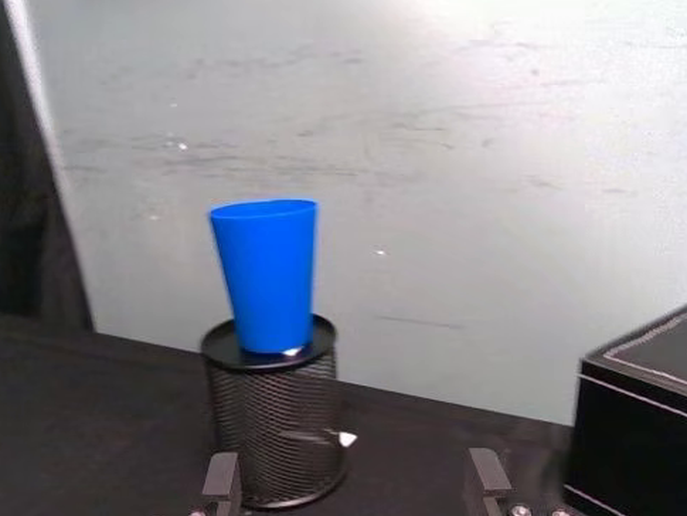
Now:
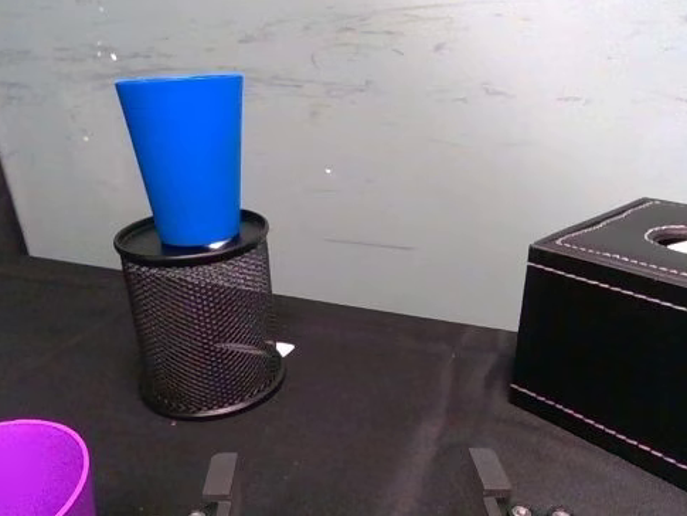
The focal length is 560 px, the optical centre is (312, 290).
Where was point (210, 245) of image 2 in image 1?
[285, 353]
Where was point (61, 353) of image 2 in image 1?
[141, 437]
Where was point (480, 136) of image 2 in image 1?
[528, 224]
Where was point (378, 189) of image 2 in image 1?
[429, 271]
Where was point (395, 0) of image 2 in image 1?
[445, 101]
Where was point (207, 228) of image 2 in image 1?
[283, 337]
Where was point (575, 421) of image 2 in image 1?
out of view
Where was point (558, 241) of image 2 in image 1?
[608, 355]
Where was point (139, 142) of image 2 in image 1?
[227, 264]
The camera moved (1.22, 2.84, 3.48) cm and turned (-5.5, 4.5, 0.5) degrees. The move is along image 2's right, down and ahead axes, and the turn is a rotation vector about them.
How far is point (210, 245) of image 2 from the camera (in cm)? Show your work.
In image 1: (285, 353)
Lens distortion: small
With the camera's turn undone = (285, 353) rotated by (5.5, -4.5, -0.5) degrees = (241, 300)
Disparity in y = 300 − 245 = 55 px
Pixels from centre = 300 − 290 = 10 px
Depth = (focal length × move down − pixels from centre × move ahead) / disparity = (560 × 2.84 − 10 × 3.48) / 55 = (1590.4 − 34.8) / 55 = 1555.6 / 55 = 28.3 cm
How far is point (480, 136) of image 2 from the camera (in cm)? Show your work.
In image 1: (528, 224)
Lens distortion: small
With the camera's turn undone = (528, 224) rotated by (5.5, -4.5, -0.5) degrees = (481, 170)
Disparity in y = 170 − 136 = 34 px
Pixels from centre = 170 − 290 = -120 px
Depth = (focal length × move down − pixels from centre × move ahead) / disparity = (560 × 2.84 − (-120) × 3.48) / 34 = (1590.4 − (-417.6)) / 34 = 2008 / 34 = 59.1 cm
